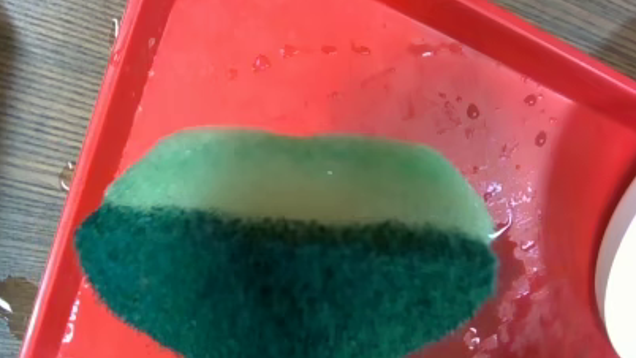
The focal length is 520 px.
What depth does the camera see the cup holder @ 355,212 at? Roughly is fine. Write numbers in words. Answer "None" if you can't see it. None
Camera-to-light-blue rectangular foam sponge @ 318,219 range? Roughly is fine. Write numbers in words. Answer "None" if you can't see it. None
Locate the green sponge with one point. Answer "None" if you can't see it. 285,276
